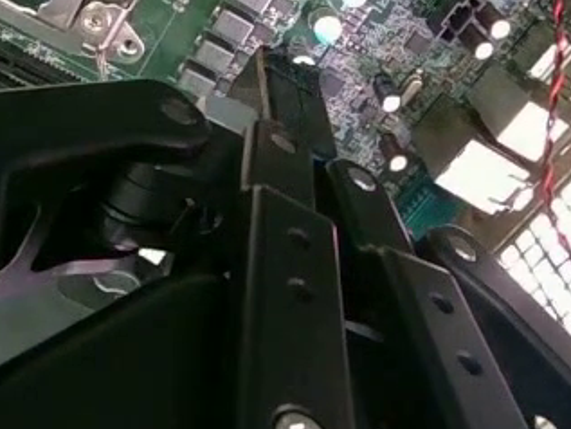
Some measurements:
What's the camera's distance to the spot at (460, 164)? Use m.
0.204 m
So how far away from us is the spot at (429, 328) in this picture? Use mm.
91 mm
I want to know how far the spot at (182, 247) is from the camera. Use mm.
113 mm
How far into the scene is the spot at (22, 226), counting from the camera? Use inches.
3.7 in
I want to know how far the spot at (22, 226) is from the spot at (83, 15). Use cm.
11.1 cm
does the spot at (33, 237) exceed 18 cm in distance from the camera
no
